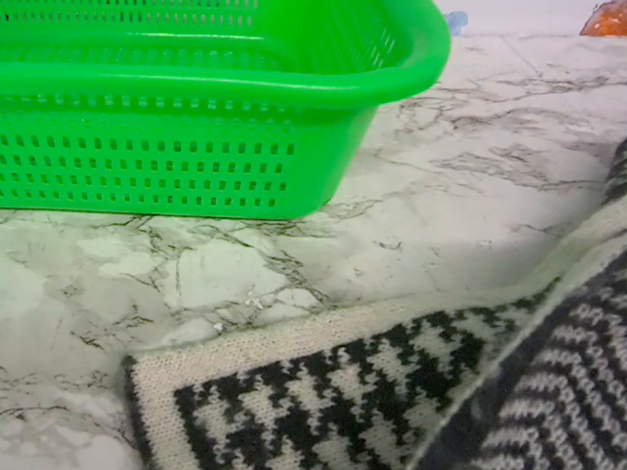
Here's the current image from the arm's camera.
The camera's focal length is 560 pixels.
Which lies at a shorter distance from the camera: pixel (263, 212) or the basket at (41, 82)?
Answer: the basket at (41, 82)
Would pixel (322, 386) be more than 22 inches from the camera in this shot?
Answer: nope
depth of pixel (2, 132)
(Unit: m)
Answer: 0.221 meters
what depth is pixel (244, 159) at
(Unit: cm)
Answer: 25.5 centimeters
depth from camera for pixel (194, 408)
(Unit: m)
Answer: 0.216 meters
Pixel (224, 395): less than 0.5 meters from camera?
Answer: yep
